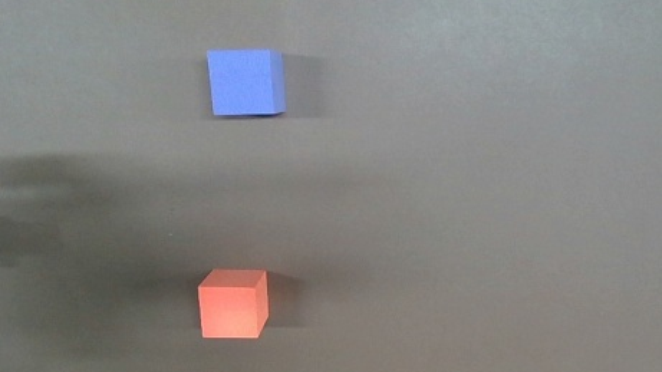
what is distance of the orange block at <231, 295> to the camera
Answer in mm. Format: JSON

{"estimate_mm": 602}

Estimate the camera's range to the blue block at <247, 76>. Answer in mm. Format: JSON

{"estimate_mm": 533}

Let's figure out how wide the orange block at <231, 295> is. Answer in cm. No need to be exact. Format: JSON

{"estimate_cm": 7}

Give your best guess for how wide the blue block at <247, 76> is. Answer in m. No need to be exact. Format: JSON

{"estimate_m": 0.07}

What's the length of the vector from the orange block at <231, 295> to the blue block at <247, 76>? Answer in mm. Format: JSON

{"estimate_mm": 228}

